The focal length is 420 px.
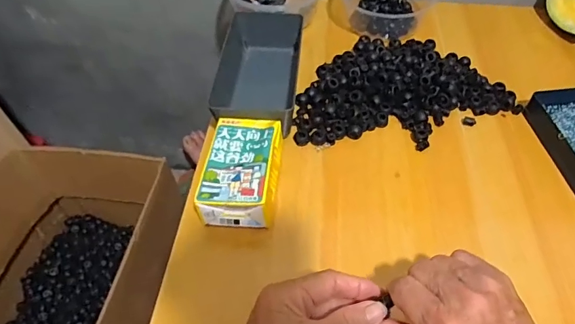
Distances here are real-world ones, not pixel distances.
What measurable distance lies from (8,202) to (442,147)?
0.768 meters

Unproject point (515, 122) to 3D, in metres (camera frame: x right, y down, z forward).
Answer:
(0.283, -0.049, 0.486)

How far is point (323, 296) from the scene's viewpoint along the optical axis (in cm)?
30.1

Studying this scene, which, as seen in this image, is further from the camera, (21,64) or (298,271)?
(21,64)

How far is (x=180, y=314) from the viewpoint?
366 mm

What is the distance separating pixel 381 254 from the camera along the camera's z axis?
385 mm

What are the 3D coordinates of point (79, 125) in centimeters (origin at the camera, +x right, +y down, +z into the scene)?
(-48.4, -8.8, 109.8)

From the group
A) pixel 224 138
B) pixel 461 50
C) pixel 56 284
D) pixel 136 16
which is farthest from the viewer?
pixel 56 284

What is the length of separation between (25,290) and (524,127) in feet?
3.016

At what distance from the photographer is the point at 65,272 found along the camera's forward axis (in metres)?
0.916

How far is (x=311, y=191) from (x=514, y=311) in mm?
228

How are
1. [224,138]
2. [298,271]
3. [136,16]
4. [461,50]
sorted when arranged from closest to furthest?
[298,271]
[224,138]
[461,50]
[136,16]

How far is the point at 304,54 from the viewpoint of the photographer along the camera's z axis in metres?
0.603

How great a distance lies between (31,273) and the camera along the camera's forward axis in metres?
0.910

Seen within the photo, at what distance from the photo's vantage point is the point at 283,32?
60.8 centimetres

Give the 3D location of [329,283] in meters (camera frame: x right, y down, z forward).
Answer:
(0.031, 0.086, 0.303)

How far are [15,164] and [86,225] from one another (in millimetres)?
205

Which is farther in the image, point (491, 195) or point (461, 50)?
point (461, 50)

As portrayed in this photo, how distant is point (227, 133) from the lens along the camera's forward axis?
17.36 inches

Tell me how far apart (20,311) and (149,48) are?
53.8 centimetres

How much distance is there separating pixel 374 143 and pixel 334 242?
13.3cm

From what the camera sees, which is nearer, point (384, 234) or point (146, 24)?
point (384, 234)

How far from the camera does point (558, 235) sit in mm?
383
